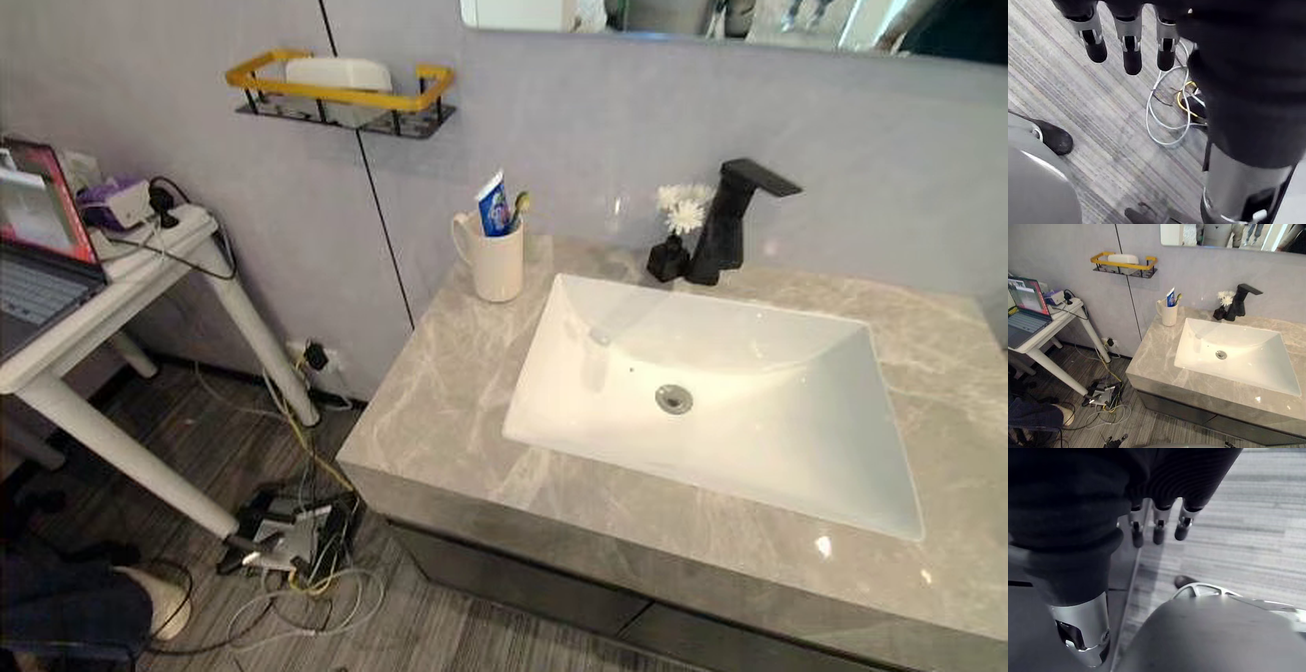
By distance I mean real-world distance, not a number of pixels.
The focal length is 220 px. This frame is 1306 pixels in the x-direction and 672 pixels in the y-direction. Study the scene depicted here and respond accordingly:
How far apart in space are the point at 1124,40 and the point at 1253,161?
0.119m

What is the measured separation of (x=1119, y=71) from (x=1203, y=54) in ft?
2.016

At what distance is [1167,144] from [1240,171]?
0.608 m

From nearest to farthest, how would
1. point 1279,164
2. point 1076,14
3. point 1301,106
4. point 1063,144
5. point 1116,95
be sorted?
point 1301,106 → point 1279,164 → point 1076,14 → point 1063,144 → point 1116,95

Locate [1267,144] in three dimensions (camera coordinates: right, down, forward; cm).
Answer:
(3.5, 1.0, 6.9)

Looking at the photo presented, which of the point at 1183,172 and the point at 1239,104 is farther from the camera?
the point at 1183,172

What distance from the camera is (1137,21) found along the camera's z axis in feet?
0.432

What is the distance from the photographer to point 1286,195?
0.790m

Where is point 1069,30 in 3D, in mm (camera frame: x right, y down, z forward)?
(-247, -230, 605)

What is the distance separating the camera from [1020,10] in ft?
1.824

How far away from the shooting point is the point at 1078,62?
0.604m

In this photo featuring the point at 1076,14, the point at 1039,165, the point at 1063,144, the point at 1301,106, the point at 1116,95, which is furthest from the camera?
the point at 1116,95

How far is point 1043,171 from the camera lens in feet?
0.584

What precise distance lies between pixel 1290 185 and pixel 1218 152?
889 millimetres

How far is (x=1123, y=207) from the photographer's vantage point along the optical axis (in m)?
0.612

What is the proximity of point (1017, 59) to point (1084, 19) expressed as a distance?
1.753 feet

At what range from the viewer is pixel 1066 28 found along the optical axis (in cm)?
60.0

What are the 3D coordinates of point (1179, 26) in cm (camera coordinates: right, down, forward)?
(0.7, -2.6, 6.5)

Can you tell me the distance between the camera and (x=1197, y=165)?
730 mm

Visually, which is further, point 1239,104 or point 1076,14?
point 1076,14

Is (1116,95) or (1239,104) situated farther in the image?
(1116,95)

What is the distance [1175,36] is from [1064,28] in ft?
1.841

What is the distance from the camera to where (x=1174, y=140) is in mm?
704
